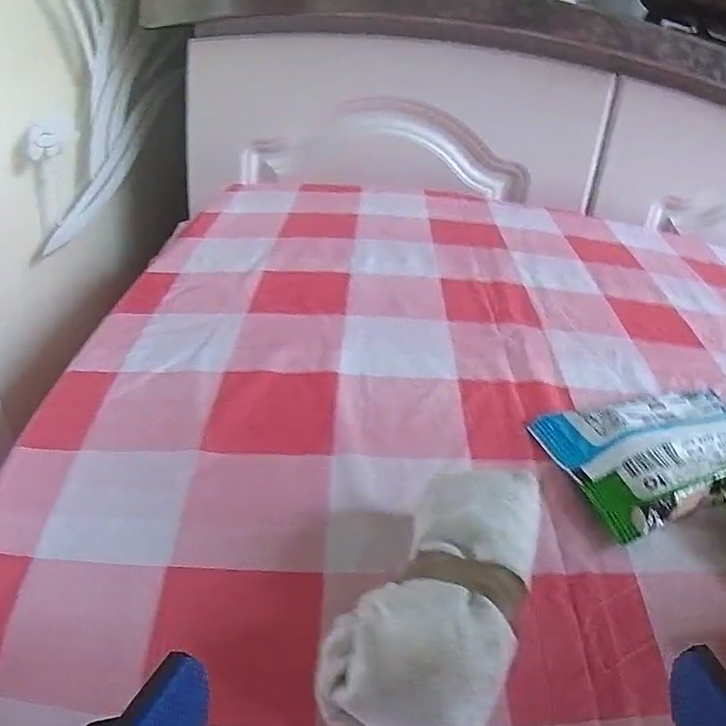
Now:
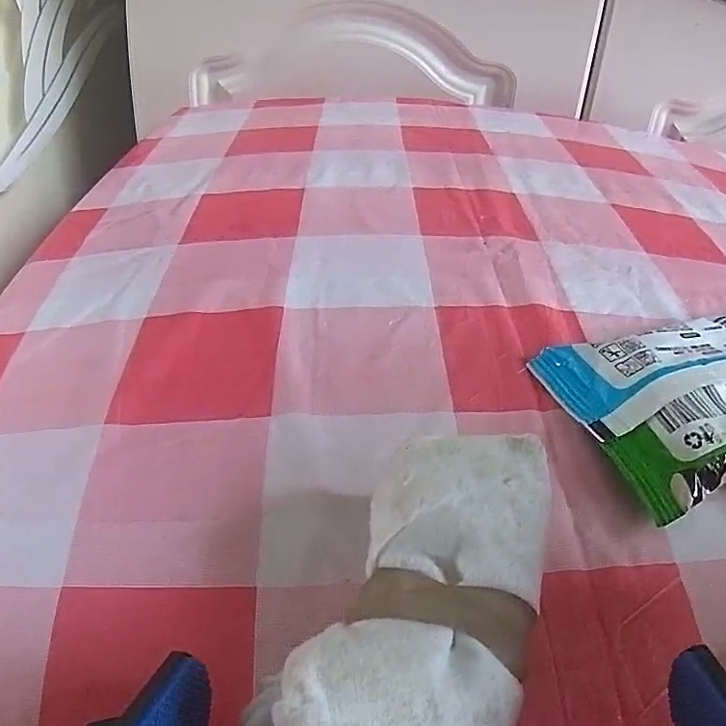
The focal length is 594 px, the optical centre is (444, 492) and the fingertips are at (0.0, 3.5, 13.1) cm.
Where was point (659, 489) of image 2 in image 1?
[622, 519]
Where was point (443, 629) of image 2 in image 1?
[464, 588]
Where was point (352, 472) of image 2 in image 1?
[394, 498]
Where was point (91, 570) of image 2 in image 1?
[192, 555]
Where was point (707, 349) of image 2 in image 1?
[670, 417]
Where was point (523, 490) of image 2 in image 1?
[522, 508]
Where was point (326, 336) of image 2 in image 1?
[372, 398]
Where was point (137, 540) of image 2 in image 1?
[228, 537]
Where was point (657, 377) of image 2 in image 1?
[626, 438]
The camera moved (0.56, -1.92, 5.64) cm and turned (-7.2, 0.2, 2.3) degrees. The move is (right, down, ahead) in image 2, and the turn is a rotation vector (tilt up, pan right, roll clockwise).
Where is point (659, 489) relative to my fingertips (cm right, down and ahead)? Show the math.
In image 1: (622, 519)
Lens distortion: small
Corrected for the turn = (622, 519) rotated by (7.2, -0.2, -2.3) degrees = (620, 437)
Shift in y = 437 - 489 = -52 px
Pixels from centre = 437 - 492 = -55 px
Depth = (focal length * move down - pixels from centre * move ahead) / shift = (594 * (-1.92) - (-55) * 5.64) / (-52) = (-1140.48 - (-310.2)) / (-52) = -830.28 / (-52) = 16.0 cm
Right of the camera ~ 6.1 cm
Down from the camera ~ -0.1 cm
From the fingertips = (right, down, depth) - fingertips = (6.1, -0.1, 16.0) - (0.0, 3.5, 13.1) = (6.1, -3.6, 2.9) cm
Is that point where the fingertips would close? no
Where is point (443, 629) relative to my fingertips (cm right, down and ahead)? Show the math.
In image 1: (464, 588)
Lens distortion: small
Corrected for the turn = (464, 588) rotated by (7.2, -0.2, -2.3) degrees = (464, 512)
Shift in y = 512 - 629 = -117 px
Pixels from centre = 512 - 492 = 20 px
Depth = (focal length * move down - pixels from centre * move ahead) / shift = (594 * (-1.92) - 20 * 5.64) / (-117) = (-1140.48 - 112.8) / (-117) = -1253.28 / (-117) = 10.7 cm
Right of the camera = (x - centre x) * depth / focal length = (443 - 444) * 10.7 / 594 = 0.0 cm
Down from the camera = (y - centre y) * depth / focal length = (629 - 492) * 10.7 / 594 = 2.5 cm
From the fingertips = (right, down, depth) - fingertips = (0.0, 2.5, 10.7) - (0.0, 3.5, 13.1) = (0.0, -1.0, -2.4) cm
Is that point where the fingertips would close? maybe
